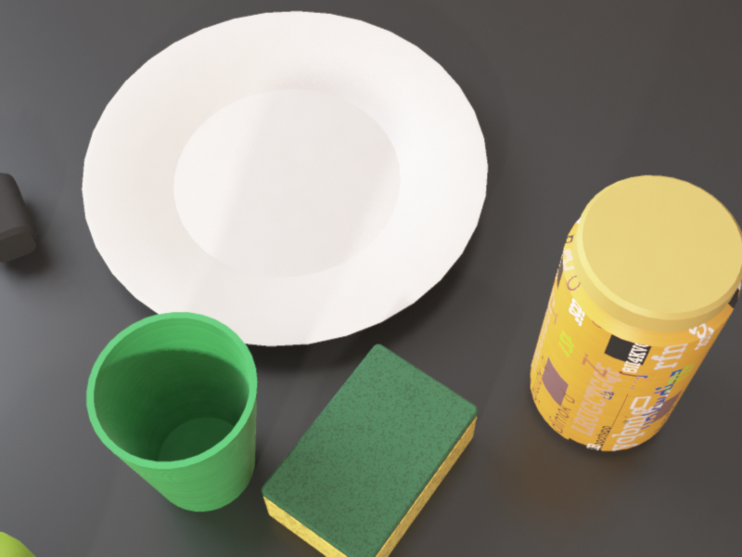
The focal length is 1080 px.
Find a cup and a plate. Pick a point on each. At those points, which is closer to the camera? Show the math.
Cup: pixel (179, 407), depth ≈ 53.9 cm
Plate: pixel (286, 176), depth ≈ 62.6 cm
Comparison: 53.9 < 62.6
Closer: cup
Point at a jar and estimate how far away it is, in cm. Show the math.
Position in the image: (634, 309)
Opposite edges: (559, 268), (704, 356)
Apparent span = √((704 − 559)² + (356 − 268)²) = 170 px
True span ≈ 7.2 cm
Distance = focal length × true span ÷ apparent span = 1080 × 7.2 ÷ 170 = 45.7 cm
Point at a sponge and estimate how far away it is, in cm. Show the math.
Position in the image: (370, 459)
Opposite edges: (309, 543), (429, 376)
Apparent span = √((429 − 309)² + (543 − 376)²) = 206 px
True span ≈ 9.8 cm
Distance = focal length × true span ÷ apparent span = 1080 × 9.8 ÷ 206 = 51.4 cm
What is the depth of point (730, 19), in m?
0.69
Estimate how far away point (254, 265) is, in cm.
59.7
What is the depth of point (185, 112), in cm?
64.5
